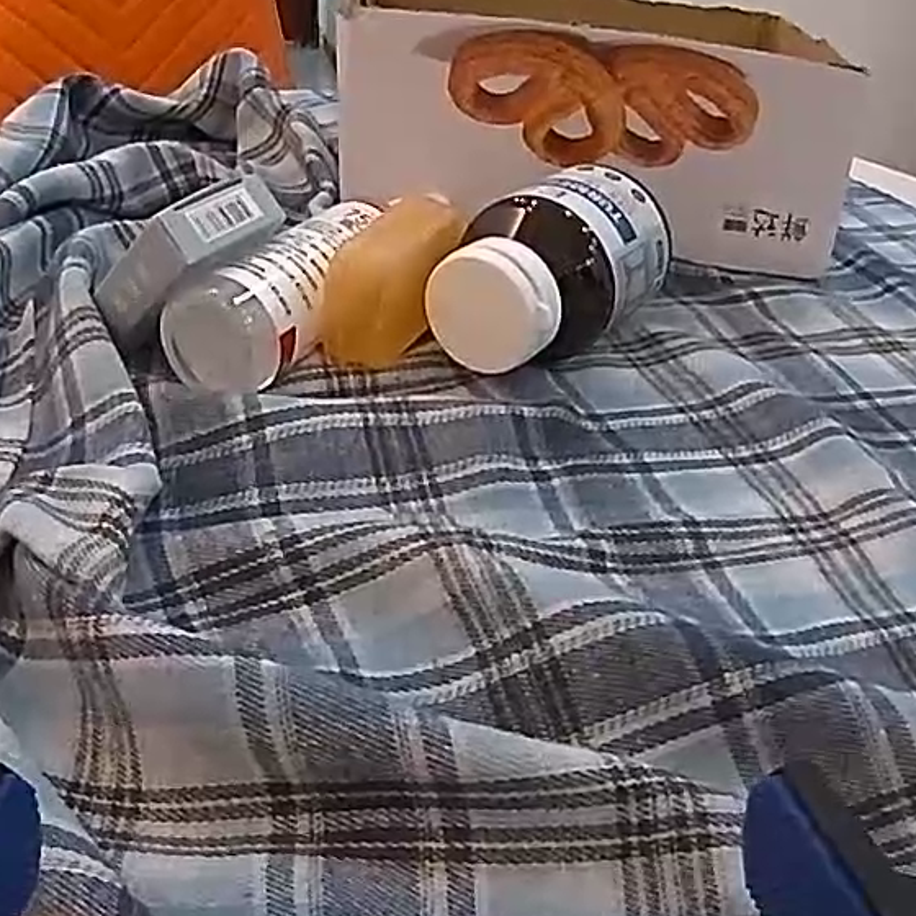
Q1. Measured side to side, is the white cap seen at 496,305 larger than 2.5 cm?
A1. yes

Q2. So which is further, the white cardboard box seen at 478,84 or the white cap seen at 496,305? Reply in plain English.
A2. Of the two, the white cardboard box seen at 478,84 and the white cap seen at 496,305, the farther is the white cardboard box.

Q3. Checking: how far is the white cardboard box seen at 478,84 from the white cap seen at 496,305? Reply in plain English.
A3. The distance separating the white cardboard box seen at 478,84 and the white cap seen at 496,305 is roughly 12.1 cm.

